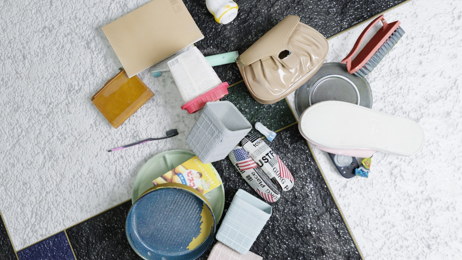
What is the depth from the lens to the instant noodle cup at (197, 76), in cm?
75.9
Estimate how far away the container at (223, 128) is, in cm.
73.5
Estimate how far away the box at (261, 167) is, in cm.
78.0
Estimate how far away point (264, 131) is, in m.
0.781
